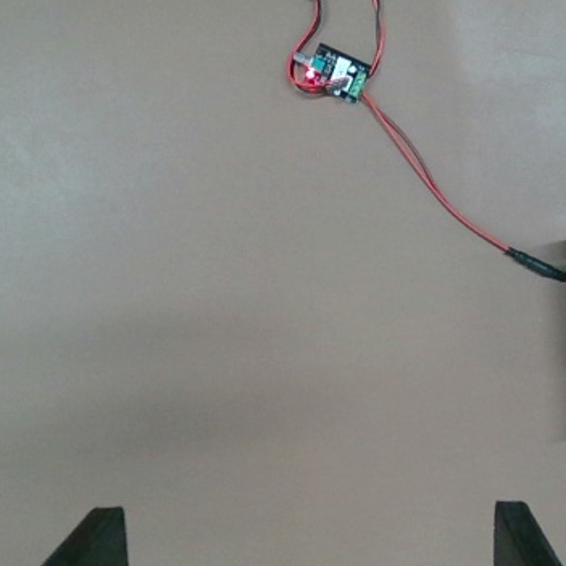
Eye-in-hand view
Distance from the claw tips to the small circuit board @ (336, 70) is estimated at 44 centimetres.
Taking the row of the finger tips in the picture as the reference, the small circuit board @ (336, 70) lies above it.
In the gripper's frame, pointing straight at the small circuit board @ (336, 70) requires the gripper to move up.
